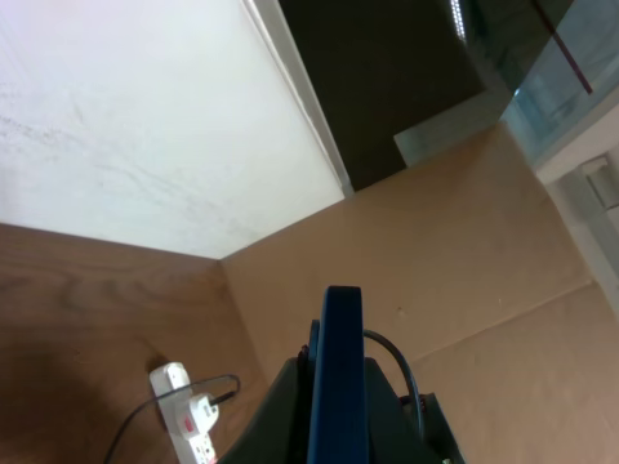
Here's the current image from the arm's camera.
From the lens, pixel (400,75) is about 83 centimeters away.
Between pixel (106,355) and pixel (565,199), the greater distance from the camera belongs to pixel (565,199).
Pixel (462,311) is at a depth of 90 centimeters.
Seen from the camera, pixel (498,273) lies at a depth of 89 centimeters.
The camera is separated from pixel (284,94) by 47 centimeters.
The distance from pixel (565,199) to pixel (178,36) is 342 centimeters.
